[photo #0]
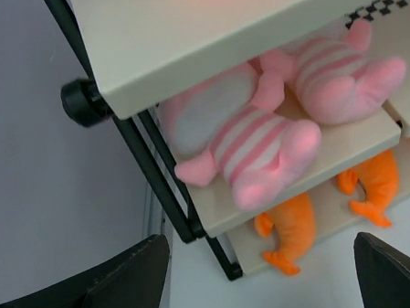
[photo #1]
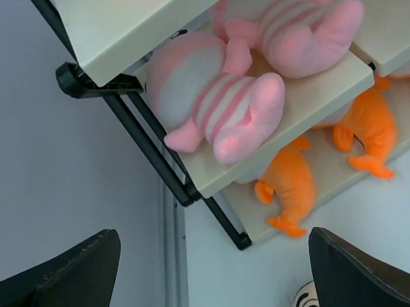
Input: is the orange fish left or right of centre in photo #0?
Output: right
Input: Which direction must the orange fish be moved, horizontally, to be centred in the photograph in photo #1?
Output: left
